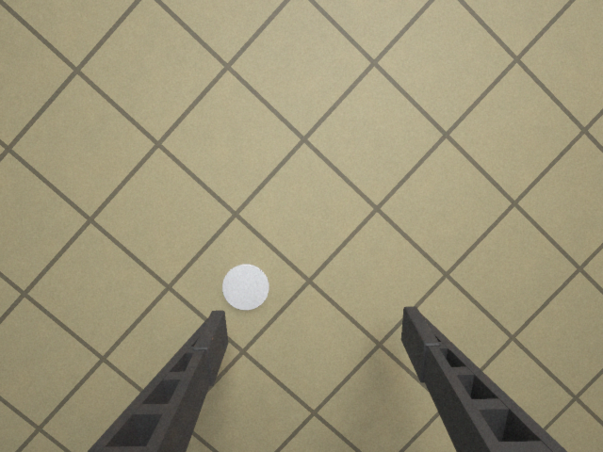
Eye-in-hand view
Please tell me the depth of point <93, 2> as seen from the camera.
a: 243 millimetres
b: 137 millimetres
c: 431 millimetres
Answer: b
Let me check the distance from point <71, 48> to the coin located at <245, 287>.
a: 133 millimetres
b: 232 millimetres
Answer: a
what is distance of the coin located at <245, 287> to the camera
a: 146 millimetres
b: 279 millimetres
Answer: a
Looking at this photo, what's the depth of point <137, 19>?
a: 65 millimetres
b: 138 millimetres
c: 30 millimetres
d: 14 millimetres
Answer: b
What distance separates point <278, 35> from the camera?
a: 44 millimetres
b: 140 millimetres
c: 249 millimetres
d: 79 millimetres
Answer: b
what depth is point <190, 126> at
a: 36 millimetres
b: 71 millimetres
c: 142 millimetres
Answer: c
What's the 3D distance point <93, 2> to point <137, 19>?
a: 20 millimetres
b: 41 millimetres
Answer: a
